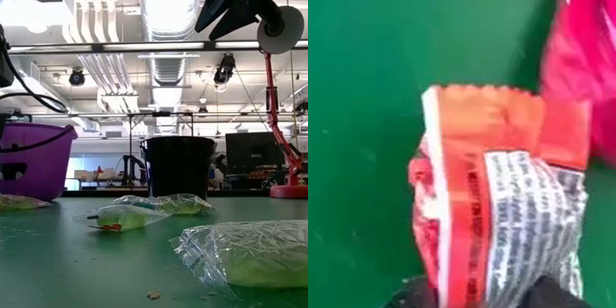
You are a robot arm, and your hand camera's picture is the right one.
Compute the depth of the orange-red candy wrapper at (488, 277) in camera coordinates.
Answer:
Its depth is about 3.5 inches.
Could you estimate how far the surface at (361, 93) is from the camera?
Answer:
4.0 inches.
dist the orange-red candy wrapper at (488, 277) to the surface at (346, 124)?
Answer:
Roughly 1.6 inches in a straight line.
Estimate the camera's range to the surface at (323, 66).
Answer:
That's 3.9 inches.
